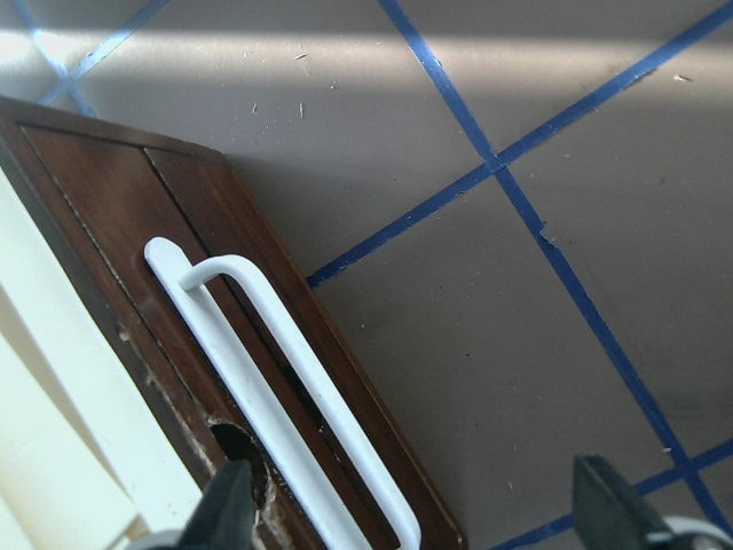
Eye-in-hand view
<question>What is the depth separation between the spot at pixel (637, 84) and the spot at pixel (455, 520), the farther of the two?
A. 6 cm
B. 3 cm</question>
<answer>A</answer>
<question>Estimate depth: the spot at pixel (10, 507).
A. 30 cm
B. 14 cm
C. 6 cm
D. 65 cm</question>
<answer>B</answer>
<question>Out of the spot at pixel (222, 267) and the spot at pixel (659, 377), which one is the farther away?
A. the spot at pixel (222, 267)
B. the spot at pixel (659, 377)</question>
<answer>B</answer>
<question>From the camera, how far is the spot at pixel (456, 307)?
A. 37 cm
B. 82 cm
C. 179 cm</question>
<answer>A</answer>
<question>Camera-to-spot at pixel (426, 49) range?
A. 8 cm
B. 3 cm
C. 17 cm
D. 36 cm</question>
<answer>D</answer>
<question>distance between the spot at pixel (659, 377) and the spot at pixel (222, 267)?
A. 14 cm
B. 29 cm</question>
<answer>B</answer>
